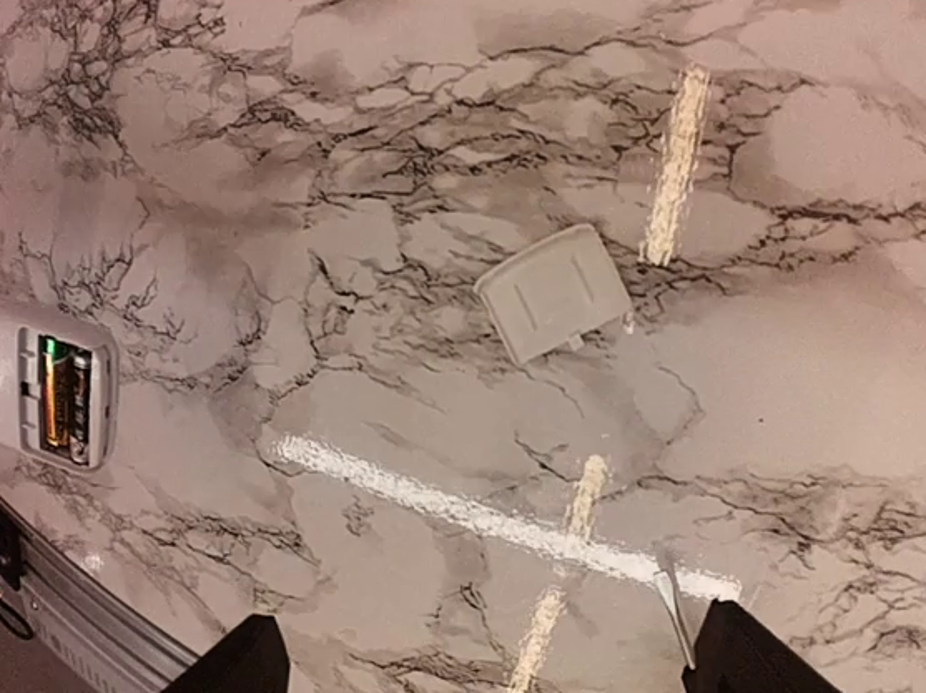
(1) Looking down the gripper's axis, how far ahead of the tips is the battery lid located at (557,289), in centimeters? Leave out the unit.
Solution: 13
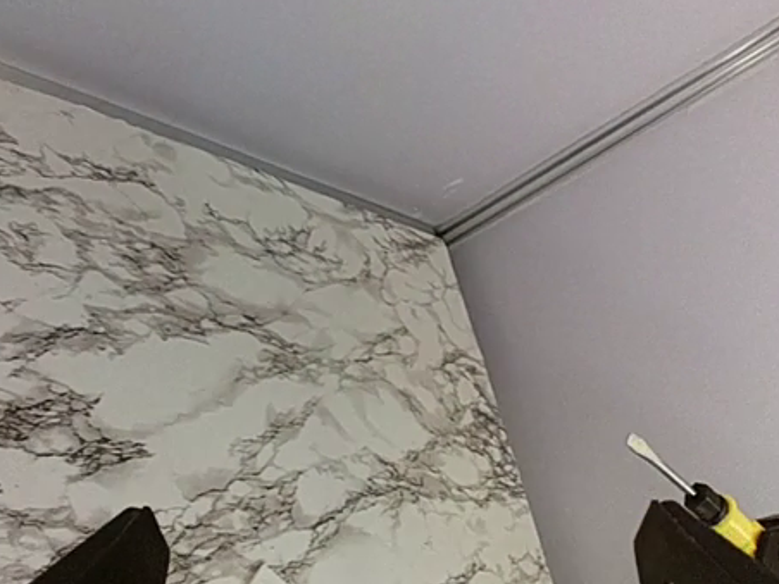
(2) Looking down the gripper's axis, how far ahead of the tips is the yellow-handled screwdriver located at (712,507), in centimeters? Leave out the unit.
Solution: 8
